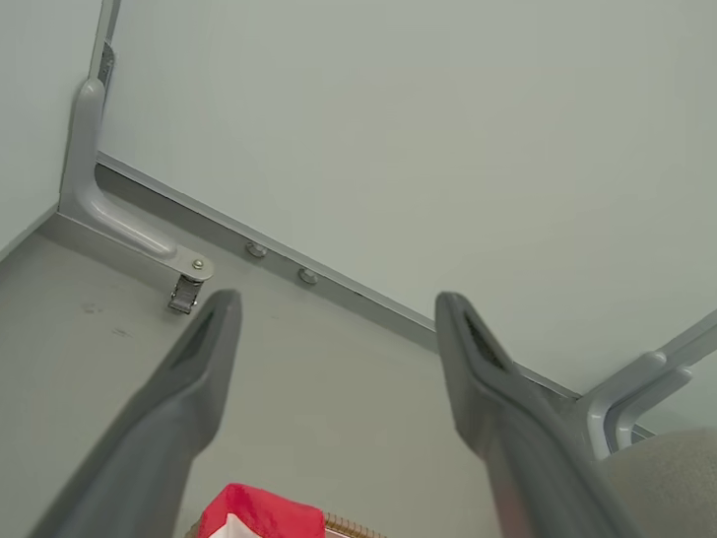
The point at (235, 463) and the point at (354, 345): which one is nearer to the camera?
Answer: The point at (235, 463).
Could you check which is nearer to the camera, the point at (141, 42) or the point at (103, 468)?
Answer: The point at (103, 468).
Tell me the distance from the viewpoint to the point at (239, 10). Use cm.
Answer: 55.2 centimetres.
What is the distance between the point at (103, 468) and the point at (296, 196), measured point to point in cm?
Answer: 65.4 centimetres.
how far the point at (235, 463) from the point at (239, 10)
Use cm.
Answer: 53.2 centimetres.
